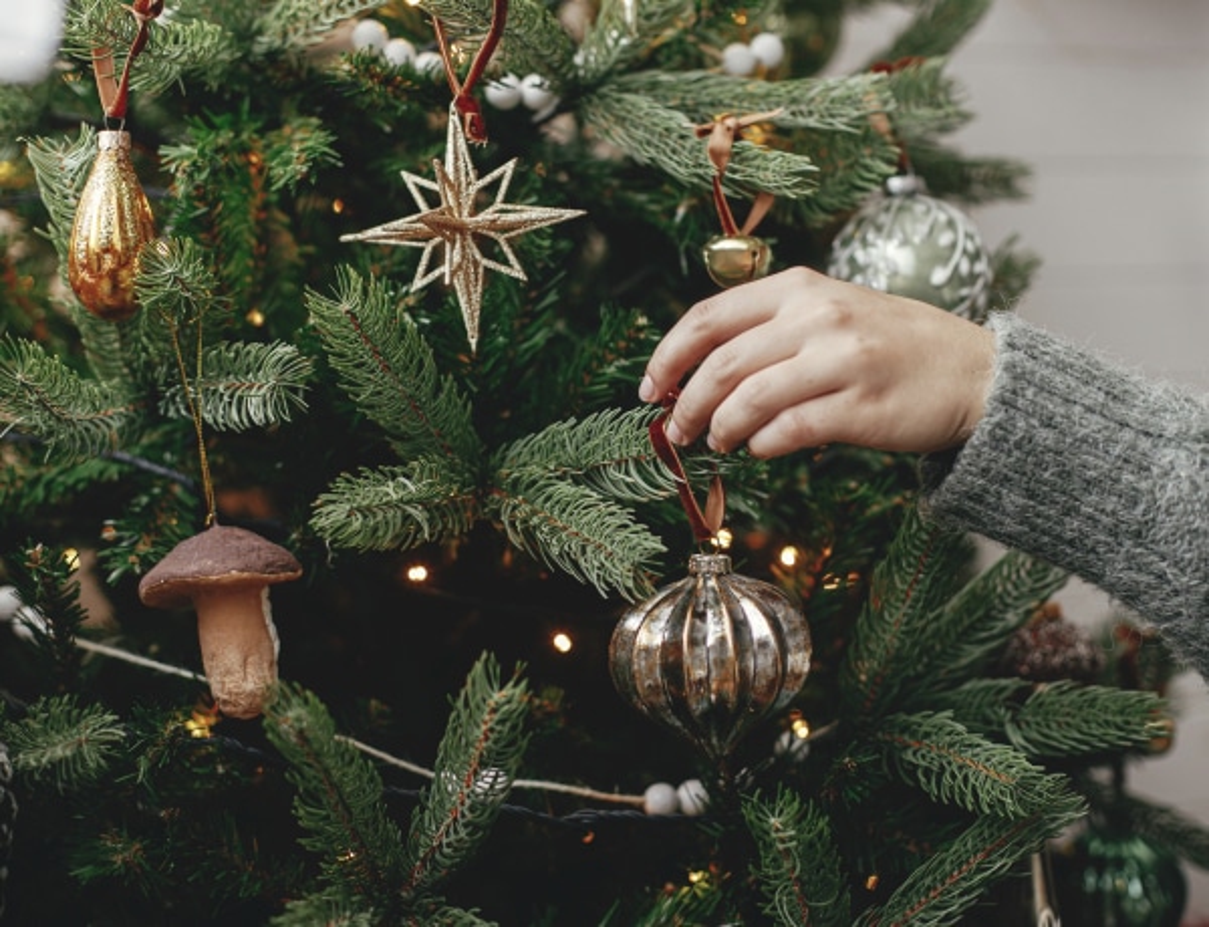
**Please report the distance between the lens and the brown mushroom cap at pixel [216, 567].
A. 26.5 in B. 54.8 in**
A

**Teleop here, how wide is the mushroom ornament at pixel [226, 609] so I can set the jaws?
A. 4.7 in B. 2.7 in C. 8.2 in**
B

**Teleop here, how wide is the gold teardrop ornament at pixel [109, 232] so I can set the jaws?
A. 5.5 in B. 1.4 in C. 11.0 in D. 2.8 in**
B

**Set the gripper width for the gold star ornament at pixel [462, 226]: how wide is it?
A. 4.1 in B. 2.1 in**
A

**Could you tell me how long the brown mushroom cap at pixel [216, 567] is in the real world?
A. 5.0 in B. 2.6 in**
B

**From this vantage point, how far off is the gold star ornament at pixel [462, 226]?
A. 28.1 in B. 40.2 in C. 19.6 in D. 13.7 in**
A

